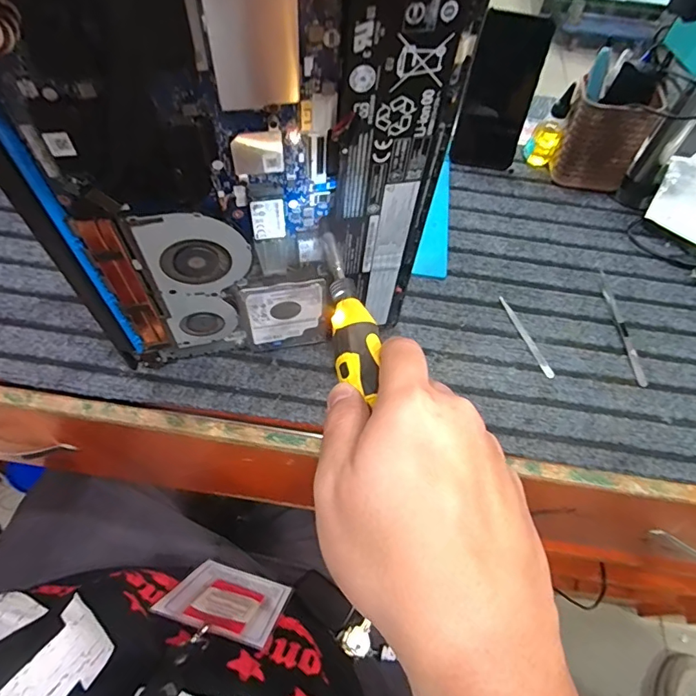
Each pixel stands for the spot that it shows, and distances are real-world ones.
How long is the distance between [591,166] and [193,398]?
1.733ft

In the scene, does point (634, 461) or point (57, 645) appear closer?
point (57, 645)

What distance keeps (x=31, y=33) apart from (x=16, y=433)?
1.497 ft

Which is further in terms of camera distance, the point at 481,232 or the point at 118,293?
the point at 481,232

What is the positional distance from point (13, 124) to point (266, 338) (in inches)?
9.56

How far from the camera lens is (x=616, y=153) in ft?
1.826

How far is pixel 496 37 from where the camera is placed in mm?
527

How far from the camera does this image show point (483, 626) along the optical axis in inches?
6.41

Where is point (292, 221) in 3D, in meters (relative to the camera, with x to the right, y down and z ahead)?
(-0.037, -0.085, 0.318)

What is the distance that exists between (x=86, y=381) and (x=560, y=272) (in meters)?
0.499

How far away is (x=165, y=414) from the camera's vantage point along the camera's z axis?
422 mm

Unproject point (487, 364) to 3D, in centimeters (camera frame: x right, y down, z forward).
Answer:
(13.6, 1.6, 46.4)

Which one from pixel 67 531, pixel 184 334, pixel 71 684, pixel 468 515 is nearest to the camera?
pixel 468 515

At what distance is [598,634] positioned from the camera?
1.033m

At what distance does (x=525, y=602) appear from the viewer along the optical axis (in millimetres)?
173

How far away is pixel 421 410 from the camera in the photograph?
20.1cm

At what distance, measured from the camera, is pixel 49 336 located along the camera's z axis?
45.5cm

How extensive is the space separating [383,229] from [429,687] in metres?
0.263

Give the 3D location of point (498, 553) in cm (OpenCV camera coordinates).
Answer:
(5.6, 7.7, 17.8)

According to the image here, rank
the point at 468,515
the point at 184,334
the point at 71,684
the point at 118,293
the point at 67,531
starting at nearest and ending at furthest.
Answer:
the point at 468,515, the point at 71,684, the point at 118,293, the point at 184,334, the point at 67,531

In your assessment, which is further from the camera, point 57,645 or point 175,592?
point 175,592

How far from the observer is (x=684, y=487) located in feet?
1.351

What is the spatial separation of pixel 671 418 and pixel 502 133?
0.382 meters
